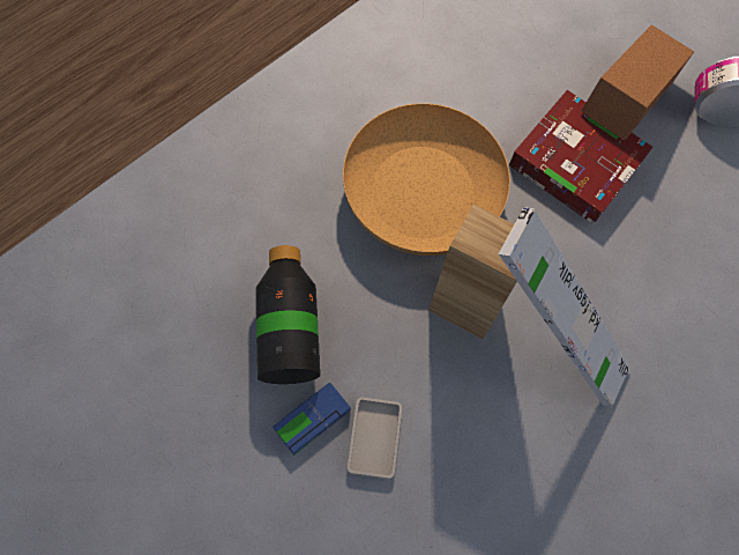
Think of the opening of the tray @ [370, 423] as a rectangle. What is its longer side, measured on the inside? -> about 6.4 cm
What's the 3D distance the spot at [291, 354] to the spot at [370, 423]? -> about 10.2 cm
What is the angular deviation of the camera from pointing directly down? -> about 21°
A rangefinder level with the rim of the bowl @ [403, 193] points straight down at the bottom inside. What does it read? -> about 3.5 cm
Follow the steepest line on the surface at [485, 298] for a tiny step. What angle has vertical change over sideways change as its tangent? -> about 90°
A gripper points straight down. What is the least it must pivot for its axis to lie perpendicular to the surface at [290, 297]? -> about 11°
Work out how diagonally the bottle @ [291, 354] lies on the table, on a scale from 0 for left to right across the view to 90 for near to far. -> about 86°
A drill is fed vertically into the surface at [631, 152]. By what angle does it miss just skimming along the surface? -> about 90°
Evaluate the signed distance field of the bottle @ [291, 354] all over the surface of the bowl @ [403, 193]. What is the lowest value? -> about 6.2 cm
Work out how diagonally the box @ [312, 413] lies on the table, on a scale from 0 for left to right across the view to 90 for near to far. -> about 39°
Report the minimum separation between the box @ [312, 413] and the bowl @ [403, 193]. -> about 14.0 cm
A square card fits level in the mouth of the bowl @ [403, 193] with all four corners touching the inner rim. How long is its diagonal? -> about 16.2 cm
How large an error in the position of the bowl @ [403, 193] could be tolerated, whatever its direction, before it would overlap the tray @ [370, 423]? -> about 14.0 cm
